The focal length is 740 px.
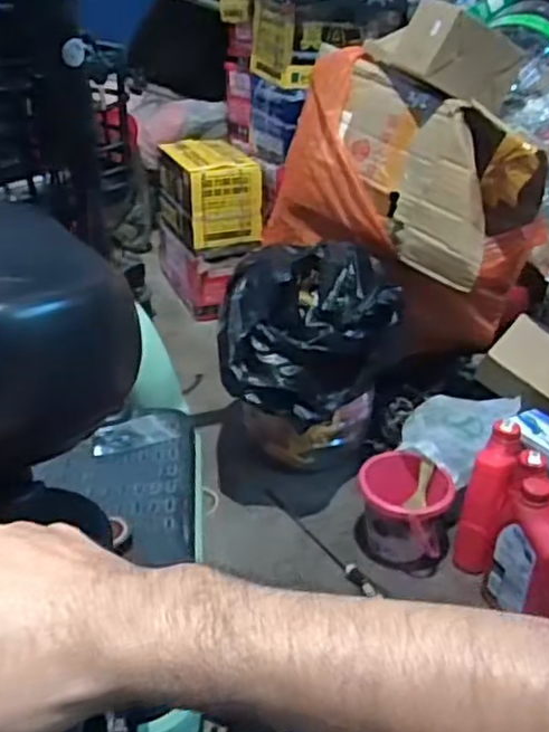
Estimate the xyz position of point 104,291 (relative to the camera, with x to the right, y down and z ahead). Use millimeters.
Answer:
(-99, -44, 433)

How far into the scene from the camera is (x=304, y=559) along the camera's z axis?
1.204 meters

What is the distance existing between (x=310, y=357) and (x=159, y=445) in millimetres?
340

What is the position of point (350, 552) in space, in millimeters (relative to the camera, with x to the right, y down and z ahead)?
(134, 327, 1298)

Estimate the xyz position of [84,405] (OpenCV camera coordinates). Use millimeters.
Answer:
(-106, 22, 417)

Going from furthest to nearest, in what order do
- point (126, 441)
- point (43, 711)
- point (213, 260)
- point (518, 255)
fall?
1. point (213, 260)
2. point (518, 255)
3. point (126, 441)
4. point (43, 711)

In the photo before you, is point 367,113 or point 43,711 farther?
point 367,113

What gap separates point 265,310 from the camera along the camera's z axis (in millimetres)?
1262

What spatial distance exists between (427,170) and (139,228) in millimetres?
1651

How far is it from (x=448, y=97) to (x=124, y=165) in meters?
0.578

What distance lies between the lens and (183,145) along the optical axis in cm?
220.3

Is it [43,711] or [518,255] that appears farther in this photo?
[518,255]

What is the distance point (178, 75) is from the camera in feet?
8.389

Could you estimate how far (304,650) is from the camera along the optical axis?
0.257 m

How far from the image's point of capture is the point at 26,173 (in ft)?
3.406

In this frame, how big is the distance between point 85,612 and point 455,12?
1.233 meters

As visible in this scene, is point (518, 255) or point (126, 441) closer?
point (126, 441)

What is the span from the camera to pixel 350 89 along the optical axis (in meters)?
1.433

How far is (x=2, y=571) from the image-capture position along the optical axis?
29.3cm

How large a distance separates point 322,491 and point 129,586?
47.37 inches

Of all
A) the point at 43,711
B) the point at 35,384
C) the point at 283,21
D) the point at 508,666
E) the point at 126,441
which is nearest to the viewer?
the point at 508,666

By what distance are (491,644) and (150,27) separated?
8.319 feet

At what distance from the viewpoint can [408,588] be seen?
1.196 metres
